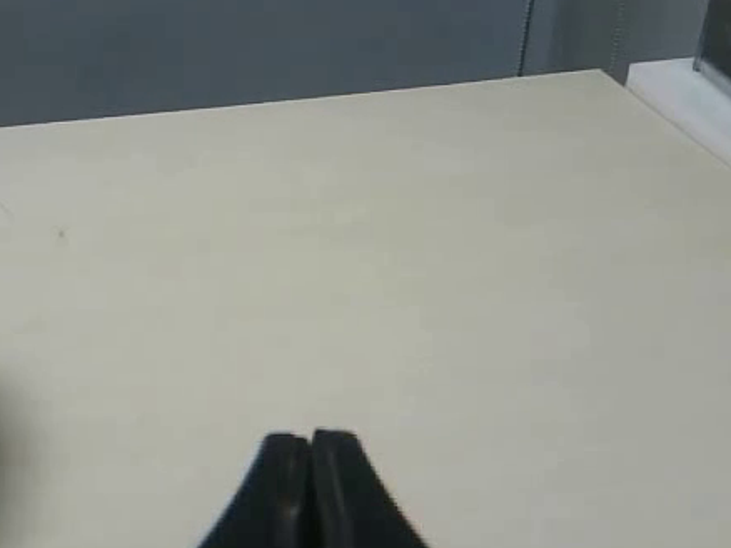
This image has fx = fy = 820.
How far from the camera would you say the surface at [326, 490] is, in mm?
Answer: 96 millimetres.
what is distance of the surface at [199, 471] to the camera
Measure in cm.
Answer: 35.6 centimetres.
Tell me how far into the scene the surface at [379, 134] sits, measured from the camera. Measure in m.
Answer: 0.637 metres.
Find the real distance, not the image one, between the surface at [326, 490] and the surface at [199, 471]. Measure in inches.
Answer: 10.8 inches.
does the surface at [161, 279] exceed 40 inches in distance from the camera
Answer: Nope.
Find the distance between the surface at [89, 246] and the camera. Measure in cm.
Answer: 50.4 centimetres.
